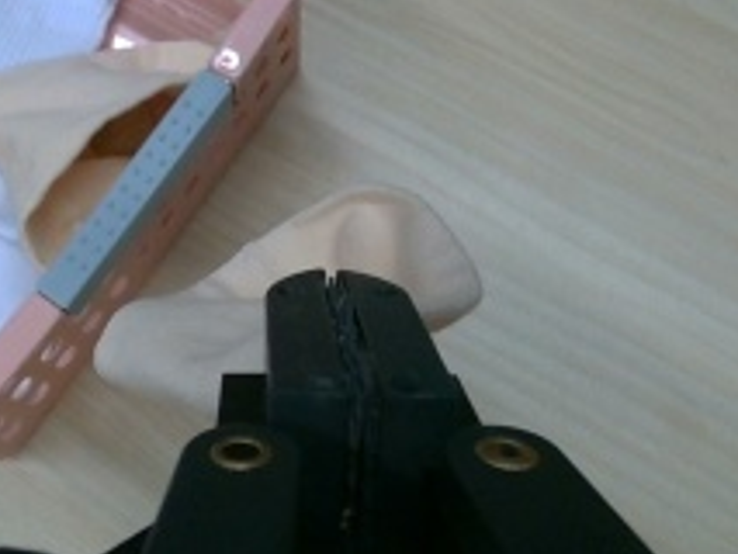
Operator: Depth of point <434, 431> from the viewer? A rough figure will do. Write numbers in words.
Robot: eight centimetres
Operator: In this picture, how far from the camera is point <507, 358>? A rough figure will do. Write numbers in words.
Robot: twenty-eight centimetres
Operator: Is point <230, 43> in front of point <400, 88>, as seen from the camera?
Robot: yes
